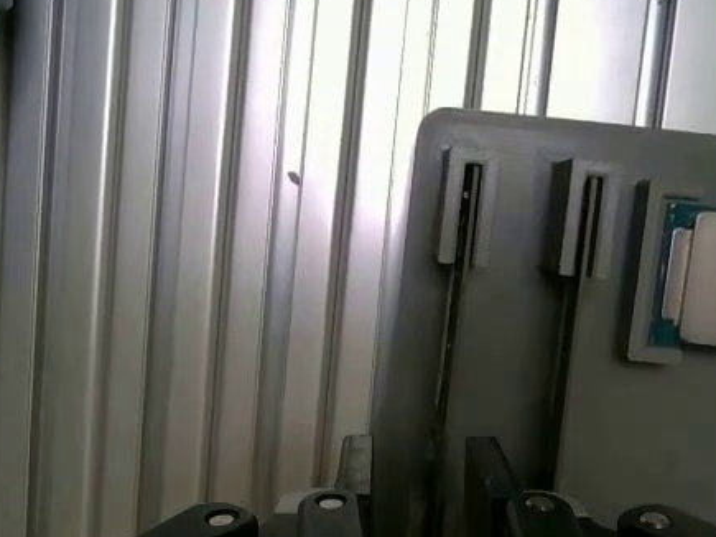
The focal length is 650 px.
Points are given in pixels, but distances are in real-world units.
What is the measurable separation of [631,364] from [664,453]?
33mm

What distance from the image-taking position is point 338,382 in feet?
0.746

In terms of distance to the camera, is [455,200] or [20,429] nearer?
[455,200]

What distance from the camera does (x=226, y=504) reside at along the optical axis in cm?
10.8

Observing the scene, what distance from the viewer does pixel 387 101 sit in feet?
0.723

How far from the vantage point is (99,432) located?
0.760 feet

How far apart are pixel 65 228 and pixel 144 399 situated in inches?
2.60

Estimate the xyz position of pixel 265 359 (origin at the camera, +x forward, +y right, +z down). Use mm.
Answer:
(229, -32, 32)

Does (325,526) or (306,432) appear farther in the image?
(306,432)

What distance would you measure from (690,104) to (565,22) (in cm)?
5.0

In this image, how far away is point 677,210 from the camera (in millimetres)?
200

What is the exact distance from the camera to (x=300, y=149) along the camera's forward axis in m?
0.224

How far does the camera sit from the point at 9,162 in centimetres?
22.6

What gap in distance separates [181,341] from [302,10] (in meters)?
0.121

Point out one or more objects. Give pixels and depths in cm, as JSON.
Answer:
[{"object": "flat grey plastic holder plate", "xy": [703, 496], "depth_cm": 21.6}, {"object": "ram", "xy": [440, 364], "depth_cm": 21.6}]

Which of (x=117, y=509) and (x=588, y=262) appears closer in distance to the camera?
(x=588, y=262)

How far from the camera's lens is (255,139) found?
0.733 ft

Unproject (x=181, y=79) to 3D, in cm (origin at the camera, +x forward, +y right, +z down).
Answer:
(22.3, -6.0, -6.5)
